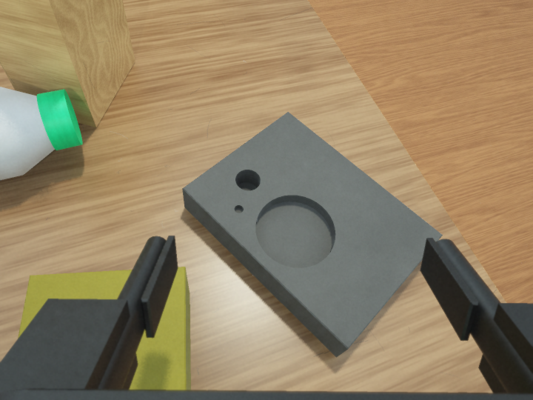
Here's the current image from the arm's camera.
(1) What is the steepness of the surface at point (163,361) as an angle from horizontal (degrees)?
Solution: 0°
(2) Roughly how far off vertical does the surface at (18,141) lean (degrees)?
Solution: 26°
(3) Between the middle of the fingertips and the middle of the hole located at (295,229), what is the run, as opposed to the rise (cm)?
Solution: 4.6 cm
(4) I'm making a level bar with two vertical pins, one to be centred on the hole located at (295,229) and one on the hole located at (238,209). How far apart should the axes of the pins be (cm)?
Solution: 3.1 cm
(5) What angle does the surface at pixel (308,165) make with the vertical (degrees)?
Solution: 90°
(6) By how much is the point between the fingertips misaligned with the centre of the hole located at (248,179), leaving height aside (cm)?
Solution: 7.3 cm
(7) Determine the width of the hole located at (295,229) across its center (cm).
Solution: 4.1 cm
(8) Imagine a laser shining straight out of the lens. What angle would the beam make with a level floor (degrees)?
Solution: 59°
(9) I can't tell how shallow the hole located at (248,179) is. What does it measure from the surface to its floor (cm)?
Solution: 1.3 cm
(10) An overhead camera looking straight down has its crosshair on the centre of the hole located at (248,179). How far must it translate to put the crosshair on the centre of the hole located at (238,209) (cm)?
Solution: 1.8 cm
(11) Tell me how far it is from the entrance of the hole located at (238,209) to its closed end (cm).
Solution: 0.3 cm
